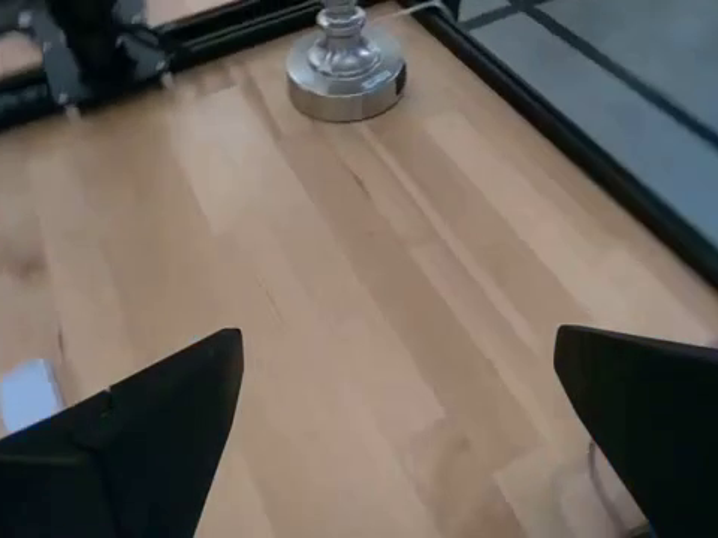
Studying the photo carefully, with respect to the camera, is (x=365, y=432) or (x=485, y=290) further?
(x=485, y=290)

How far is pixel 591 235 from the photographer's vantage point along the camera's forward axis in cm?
42.3

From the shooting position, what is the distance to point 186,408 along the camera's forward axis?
7.9 centimetres

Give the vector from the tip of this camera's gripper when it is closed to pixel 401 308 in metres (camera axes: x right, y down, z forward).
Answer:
(0.024, 0.014, 0.284)

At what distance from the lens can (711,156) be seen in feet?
5.227

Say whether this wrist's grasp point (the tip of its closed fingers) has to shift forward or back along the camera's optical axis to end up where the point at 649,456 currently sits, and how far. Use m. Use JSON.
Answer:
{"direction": "back", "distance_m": 0.030}

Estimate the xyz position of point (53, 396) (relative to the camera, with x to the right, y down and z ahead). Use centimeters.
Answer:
(-22.2, 9.3, 34.9)

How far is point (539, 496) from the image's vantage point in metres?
0.317

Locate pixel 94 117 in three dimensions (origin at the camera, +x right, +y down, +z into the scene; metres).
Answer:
(-0.291, -0.167, 0.530)

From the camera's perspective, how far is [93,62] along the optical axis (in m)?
0.516

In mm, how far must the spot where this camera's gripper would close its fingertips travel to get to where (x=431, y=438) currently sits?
253

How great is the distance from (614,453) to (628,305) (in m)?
0.343

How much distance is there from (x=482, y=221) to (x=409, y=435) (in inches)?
7.91

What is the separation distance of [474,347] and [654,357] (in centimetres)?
30.0

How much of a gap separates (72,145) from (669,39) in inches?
88.80

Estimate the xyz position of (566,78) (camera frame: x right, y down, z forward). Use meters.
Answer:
(0.788, -0.726, 1.830)

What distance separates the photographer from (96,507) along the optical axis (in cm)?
5.7

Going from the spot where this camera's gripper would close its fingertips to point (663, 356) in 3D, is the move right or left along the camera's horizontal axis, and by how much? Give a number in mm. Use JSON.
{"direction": "right", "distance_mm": 39}

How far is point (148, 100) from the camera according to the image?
54.3 centimetres

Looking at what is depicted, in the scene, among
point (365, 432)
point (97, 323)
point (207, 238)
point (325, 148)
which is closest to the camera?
point (365, 432)

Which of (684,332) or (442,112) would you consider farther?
(442,112)

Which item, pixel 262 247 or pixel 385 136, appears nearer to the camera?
pixel 262 247

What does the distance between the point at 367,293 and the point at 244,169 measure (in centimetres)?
18.6

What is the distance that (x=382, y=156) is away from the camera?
0.483m

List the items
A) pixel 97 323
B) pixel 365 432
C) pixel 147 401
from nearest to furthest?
pixel 147 401 < pixel 365 432 < pixel 97 323

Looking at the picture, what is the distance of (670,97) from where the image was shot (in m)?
1.753

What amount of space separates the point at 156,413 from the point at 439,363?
1.033 ft
